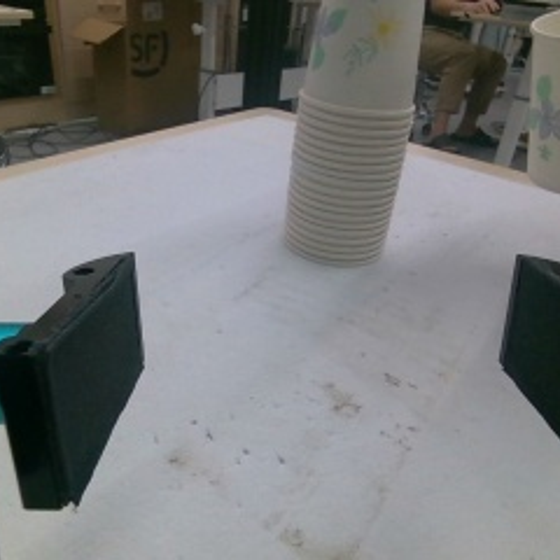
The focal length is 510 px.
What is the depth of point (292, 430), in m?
0.209
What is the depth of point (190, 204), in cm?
40.1
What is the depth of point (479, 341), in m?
0.278
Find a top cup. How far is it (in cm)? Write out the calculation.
Location: (362, 71)
Opposite edges: (313, 44), (415, 57)
Span in pixels = √((415 − 313)² + (57 − 44)²) = 103 px
Actual span ≈ 5.8 cm
Depth = focal length × actual span ÷ span in pixels = 510 × 5.8 ÷ 103 = 28.7 cm
